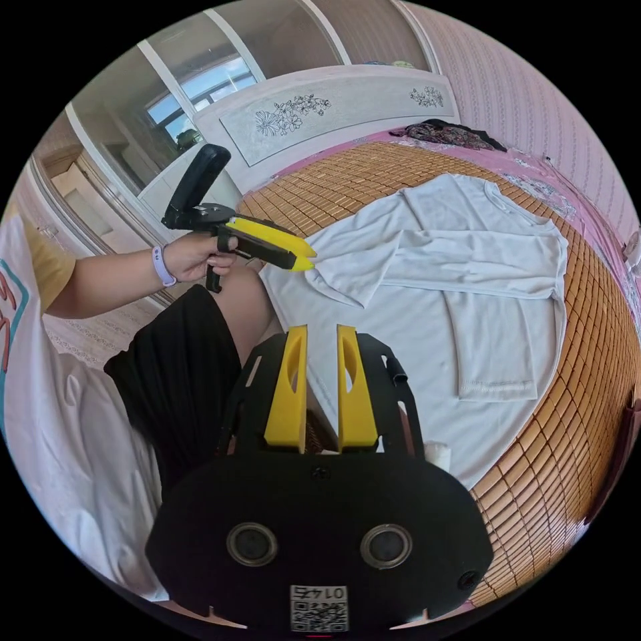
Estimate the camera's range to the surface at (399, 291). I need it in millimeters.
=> The surface at (399, 291) is at a depth of 241 millimetres.
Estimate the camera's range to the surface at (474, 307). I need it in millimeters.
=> The surface at (474, 307) is at a depth of 195 millimetres.
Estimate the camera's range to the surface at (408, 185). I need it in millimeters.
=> The surface at (408, 185) is at a depth of 359 millimetres.
